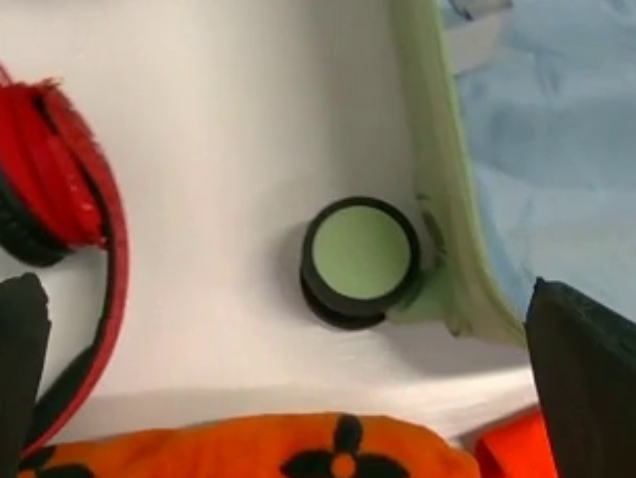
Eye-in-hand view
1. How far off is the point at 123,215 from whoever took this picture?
around 387 millimetres
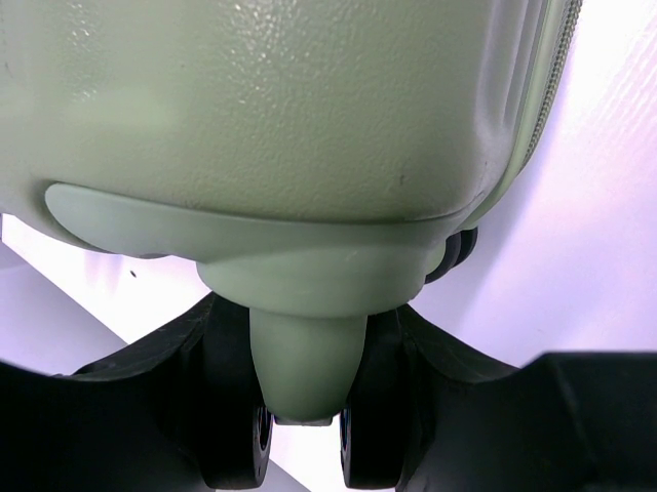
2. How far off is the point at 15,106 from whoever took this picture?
around 71 millimetres
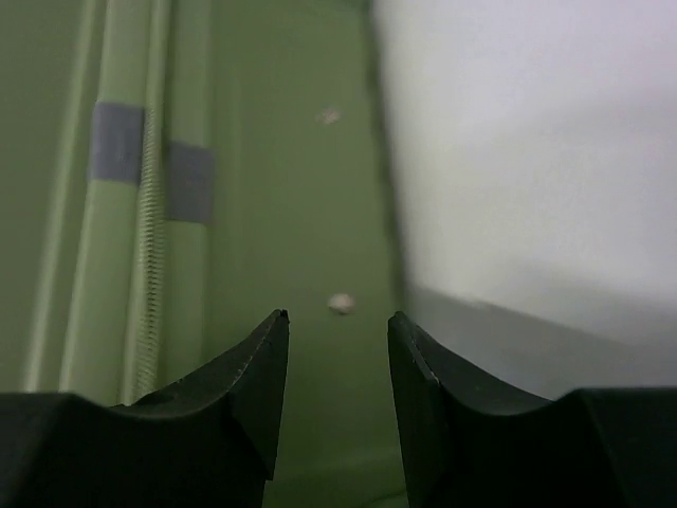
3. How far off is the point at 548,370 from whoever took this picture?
around 142 millimetres
